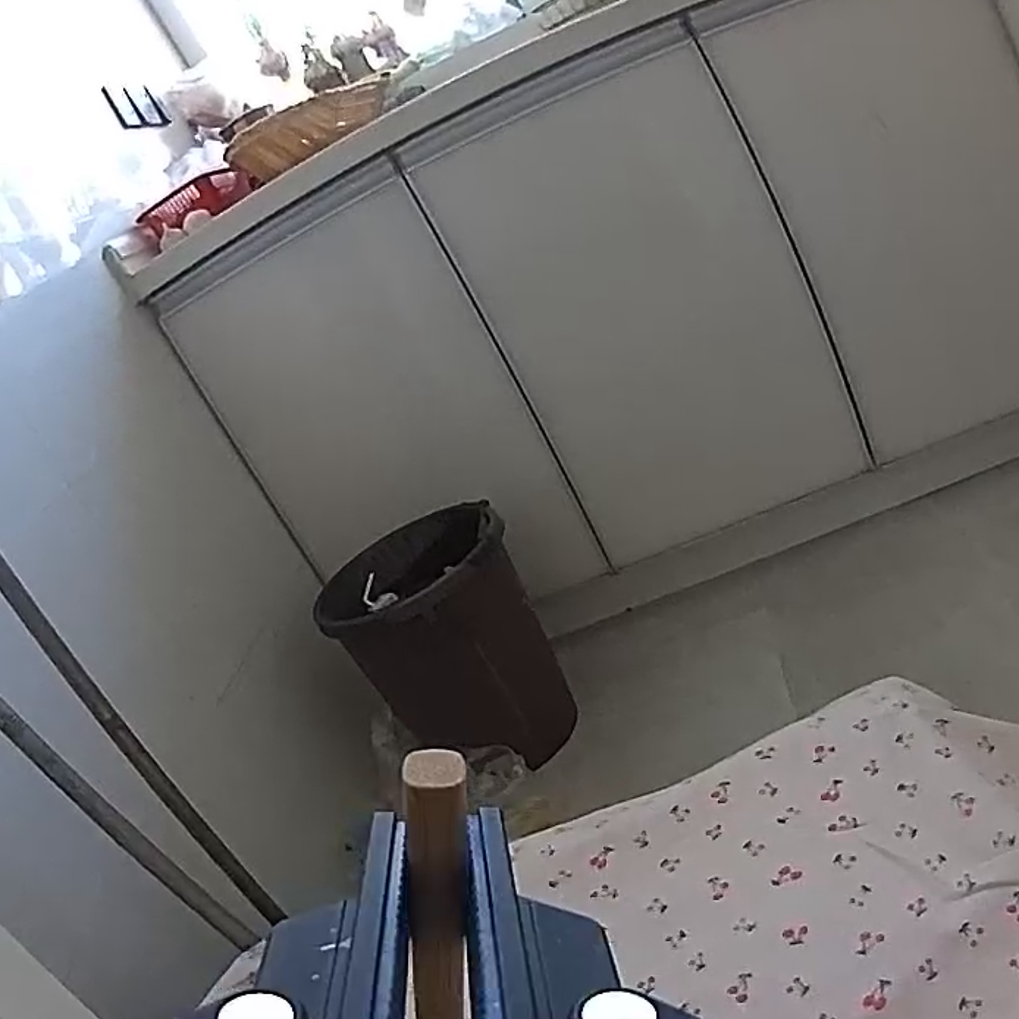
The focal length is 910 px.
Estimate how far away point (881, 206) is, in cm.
94.3
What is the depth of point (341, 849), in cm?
111.6
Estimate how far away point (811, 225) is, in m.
0.974
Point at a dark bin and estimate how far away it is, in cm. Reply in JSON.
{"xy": [458, 660], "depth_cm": 104.7}
